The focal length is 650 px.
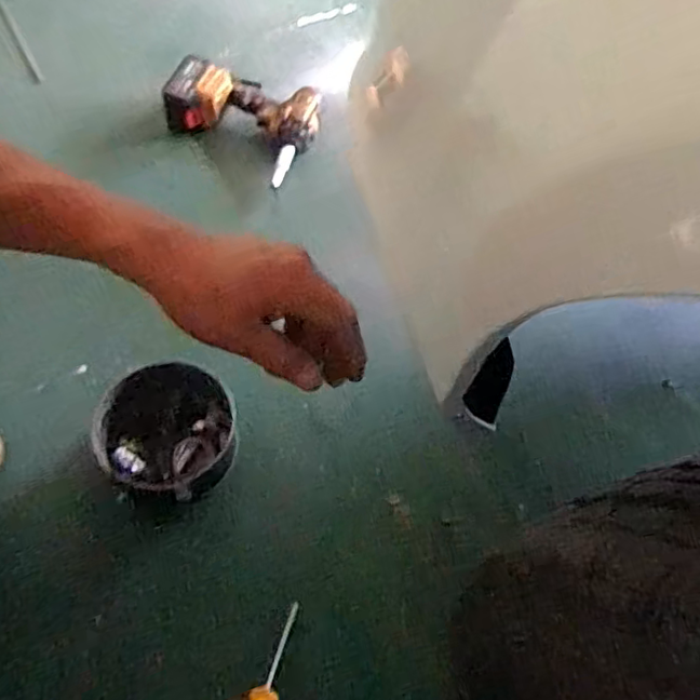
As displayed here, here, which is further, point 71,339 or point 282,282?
point 71,339

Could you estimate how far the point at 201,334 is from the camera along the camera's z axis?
0.38 metres

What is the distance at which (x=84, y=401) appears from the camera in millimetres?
862

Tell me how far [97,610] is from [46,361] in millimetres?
333

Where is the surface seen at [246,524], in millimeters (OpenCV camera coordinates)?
(-123, 208, 778)

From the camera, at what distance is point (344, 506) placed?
0.78 metres

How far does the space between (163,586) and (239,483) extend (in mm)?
145

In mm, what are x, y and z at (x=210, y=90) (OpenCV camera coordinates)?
(-230, -427, 1075)

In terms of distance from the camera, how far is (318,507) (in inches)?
30.78

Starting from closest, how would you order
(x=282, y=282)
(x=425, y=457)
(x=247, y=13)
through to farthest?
(x=282, y=282)
(x=425, y=457)
(x=247, y=13)

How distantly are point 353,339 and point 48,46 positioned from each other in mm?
1443

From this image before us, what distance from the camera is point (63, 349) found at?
0.88m

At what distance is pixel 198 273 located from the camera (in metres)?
0.37

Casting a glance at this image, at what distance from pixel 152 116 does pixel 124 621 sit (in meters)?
0.89

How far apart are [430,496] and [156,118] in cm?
87.1

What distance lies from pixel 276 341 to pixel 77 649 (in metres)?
0.52

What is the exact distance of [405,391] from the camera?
0.87 m

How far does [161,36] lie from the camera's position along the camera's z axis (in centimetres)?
143.3

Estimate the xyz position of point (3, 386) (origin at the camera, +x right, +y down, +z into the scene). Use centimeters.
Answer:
(-44.7, 4.7, 84.4)

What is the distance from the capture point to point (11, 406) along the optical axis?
2.753ft

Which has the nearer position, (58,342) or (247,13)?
(58,342)

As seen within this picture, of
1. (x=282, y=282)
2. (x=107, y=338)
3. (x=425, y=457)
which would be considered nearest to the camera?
(x=282, y=282)
